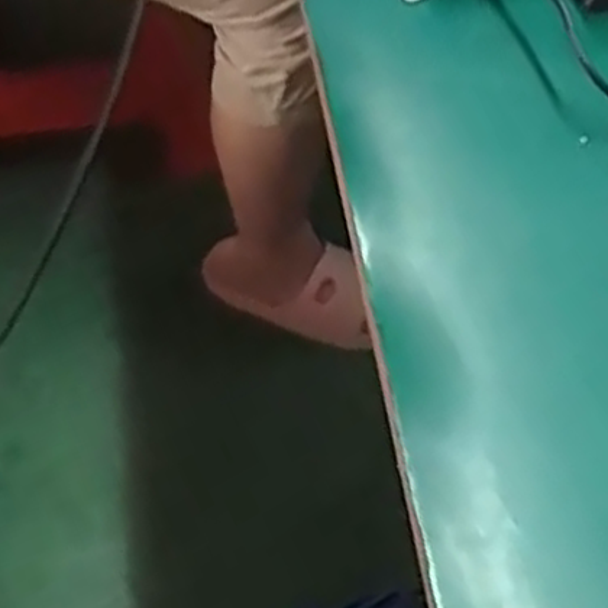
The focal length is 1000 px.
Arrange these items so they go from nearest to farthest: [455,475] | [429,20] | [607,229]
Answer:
[455,475] < [607,229] < [429,20]

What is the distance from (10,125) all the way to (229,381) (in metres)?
0.375

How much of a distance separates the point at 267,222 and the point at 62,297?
241 mm

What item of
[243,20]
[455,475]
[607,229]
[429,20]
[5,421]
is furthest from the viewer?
[5,421]

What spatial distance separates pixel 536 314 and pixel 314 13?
0.160 meters

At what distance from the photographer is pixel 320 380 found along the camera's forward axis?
1116mm

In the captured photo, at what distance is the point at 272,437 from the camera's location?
3.631 feet

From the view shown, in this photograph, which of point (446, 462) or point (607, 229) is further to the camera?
point (607, 229)

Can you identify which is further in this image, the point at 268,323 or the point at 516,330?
the point at 268,323

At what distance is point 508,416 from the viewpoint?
13.71 inches

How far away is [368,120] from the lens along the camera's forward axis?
401 millimetres

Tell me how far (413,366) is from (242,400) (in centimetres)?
76.9

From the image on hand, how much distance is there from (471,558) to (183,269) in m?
0.821

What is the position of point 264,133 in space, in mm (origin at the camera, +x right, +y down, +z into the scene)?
(-36, -155, 905)

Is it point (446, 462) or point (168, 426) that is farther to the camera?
point (168, 426)

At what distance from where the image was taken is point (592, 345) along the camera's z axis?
1.190 feet

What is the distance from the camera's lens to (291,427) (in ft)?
3.637

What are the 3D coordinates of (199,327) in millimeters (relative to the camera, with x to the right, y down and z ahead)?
(-117, 26, 1115)

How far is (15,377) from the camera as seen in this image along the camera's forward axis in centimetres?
107.0

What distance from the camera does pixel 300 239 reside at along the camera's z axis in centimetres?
106.2

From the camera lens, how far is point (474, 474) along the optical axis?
0.337 meters

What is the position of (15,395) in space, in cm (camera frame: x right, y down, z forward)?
(-31.0, 9.9, 106.8)

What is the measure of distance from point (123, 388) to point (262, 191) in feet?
0.902
